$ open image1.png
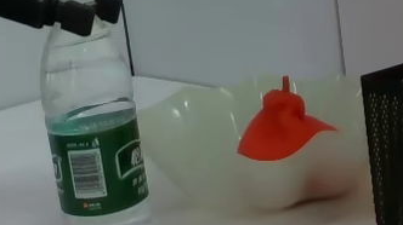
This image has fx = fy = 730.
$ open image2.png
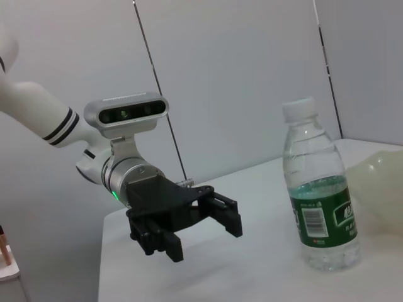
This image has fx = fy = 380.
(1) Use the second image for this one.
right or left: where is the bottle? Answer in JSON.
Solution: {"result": "right"}
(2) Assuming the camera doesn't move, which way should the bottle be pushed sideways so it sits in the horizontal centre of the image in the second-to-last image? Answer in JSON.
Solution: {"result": "right"}
